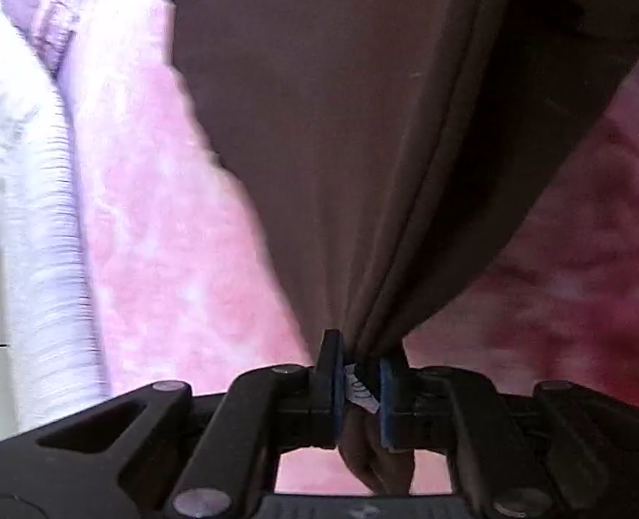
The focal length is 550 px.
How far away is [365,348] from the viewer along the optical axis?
12.5 centimetres

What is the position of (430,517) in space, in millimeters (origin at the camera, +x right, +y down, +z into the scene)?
(13, 32, 61)

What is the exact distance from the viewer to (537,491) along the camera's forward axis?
62 millimetres

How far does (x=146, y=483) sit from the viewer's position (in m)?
0.075

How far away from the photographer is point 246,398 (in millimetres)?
94

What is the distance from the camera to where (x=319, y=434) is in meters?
0.101

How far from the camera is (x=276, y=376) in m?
0.105

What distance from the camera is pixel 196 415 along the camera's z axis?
0.321ft

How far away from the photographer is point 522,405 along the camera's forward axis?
9.3cm

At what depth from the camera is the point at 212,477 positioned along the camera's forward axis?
7.0cm
